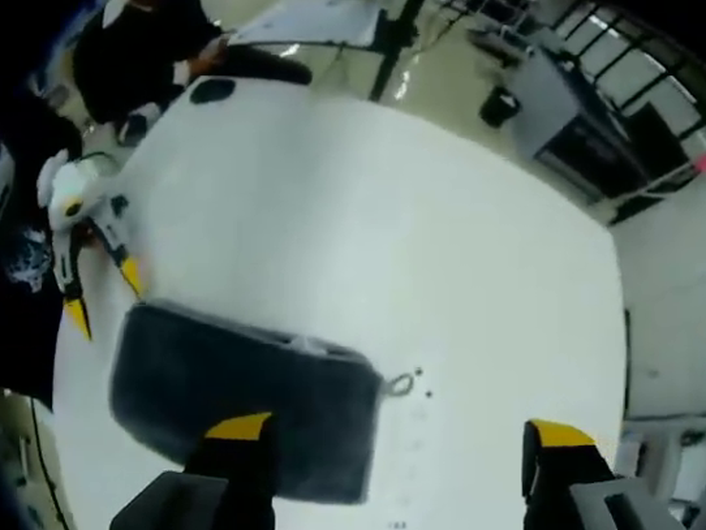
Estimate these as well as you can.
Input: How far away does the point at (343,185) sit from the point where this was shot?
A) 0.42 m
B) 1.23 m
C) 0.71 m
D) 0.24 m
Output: A) 0.42 m
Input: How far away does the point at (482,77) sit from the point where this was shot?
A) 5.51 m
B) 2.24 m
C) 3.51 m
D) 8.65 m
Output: B) 2.24 m
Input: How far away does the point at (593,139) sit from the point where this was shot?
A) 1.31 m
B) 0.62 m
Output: A) 1.31 m
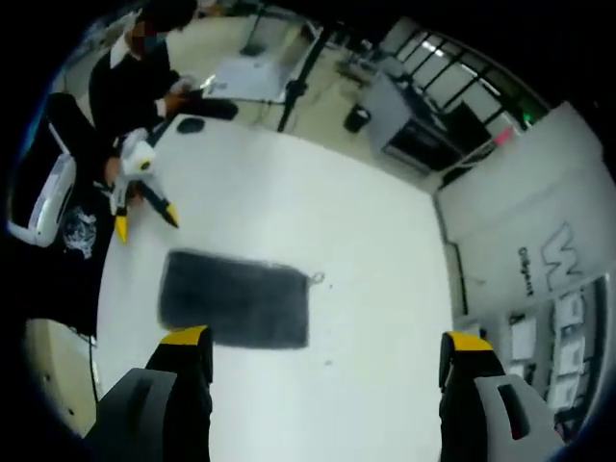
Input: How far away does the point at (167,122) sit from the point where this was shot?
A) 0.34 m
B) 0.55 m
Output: B) 0.55 m
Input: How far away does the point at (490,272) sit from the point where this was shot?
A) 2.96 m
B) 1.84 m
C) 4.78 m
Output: B) 1.84 m
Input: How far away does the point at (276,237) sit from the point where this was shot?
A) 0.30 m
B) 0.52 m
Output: B) 0.52 m
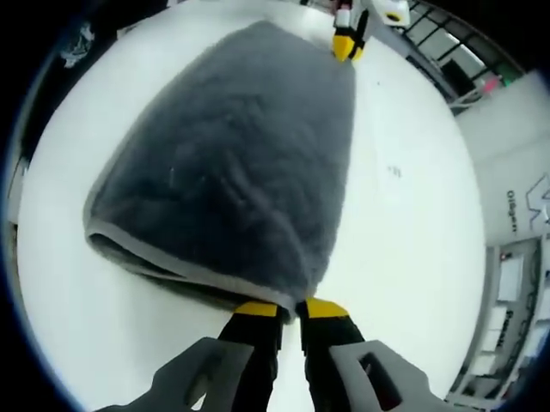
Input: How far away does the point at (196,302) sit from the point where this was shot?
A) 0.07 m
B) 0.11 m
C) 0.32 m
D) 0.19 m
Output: B) 0.11 m
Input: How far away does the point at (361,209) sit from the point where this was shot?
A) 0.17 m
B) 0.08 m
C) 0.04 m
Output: A) 0.17 m
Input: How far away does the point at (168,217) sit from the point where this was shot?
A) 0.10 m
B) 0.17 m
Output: A) 0.10 m
